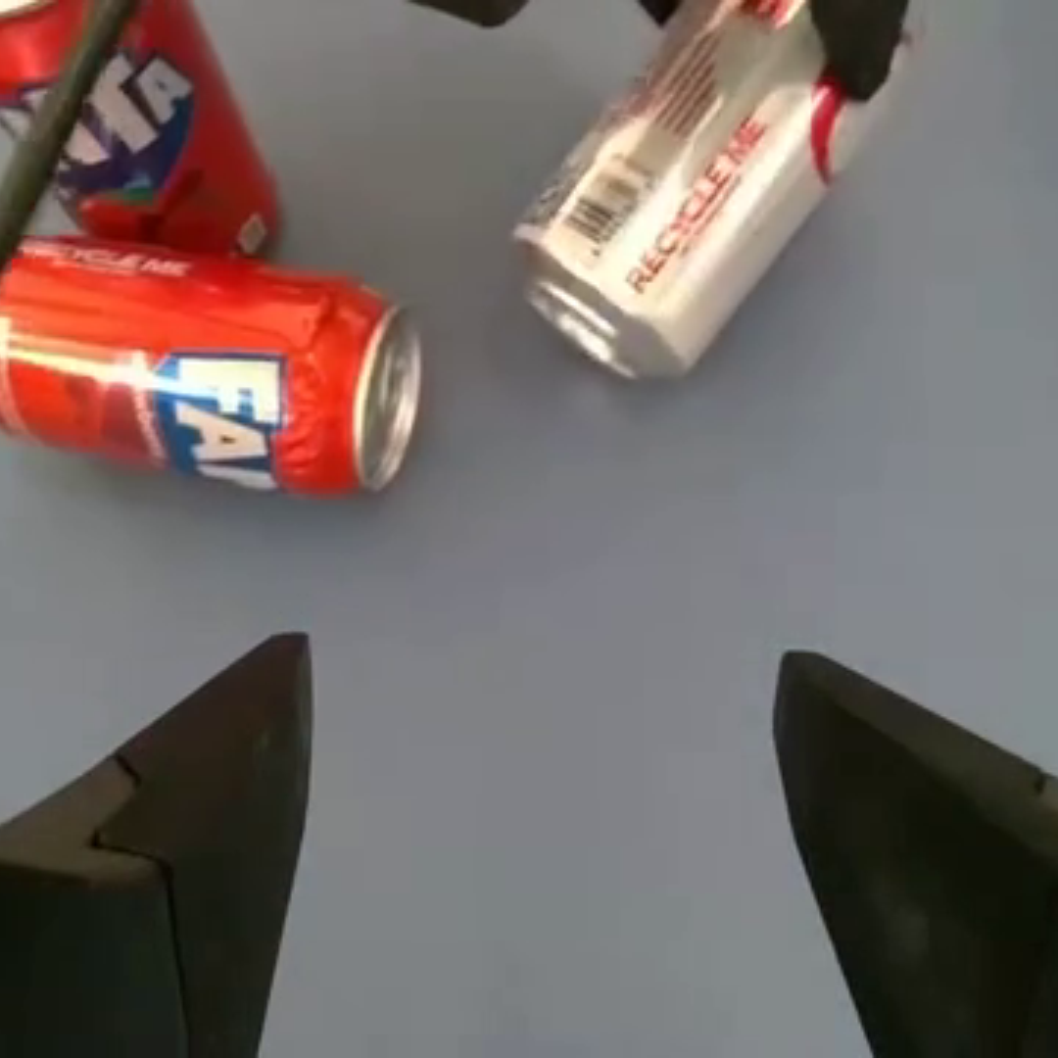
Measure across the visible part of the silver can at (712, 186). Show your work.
True span ~ 5.8 cm
Opposite edges: (610, 111), (787, 242)
Span in pixels = sqrt((787 - 610)**2 + (242 - 111)**2) = 220 px
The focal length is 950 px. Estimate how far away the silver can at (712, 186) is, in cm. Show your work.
Depth = focal length * true span / span in pixels = 950 * 5.8 / 220 = 25.0 cm
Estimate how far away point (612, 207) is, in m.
0.241
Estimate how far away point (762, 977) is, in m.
0.245
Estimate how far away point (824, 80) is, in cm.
23.1
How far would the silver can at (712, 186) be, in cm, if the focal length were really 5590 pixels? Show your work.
Depth = focal length * true span / span in pixels = 5590 * 5.8 / 220 = 147.4 cm
